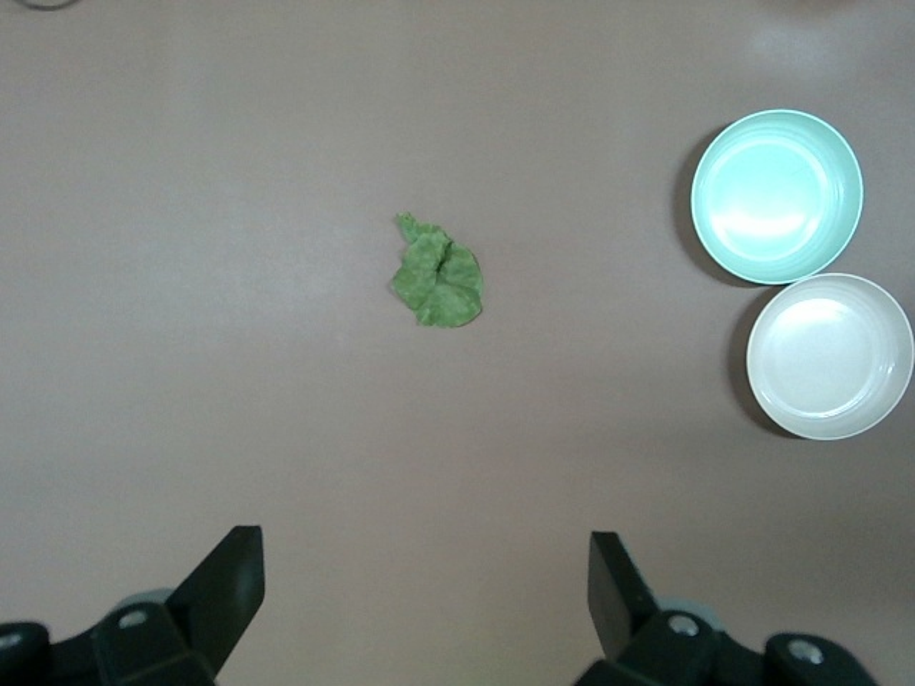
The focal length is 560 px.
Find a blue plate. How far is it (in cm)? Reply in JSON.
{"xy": [777, 185], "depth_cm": 65.1}
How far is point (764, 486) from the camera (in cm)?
68.5
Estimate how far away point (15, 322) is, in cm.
67.3
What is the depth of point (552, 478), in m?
0.685
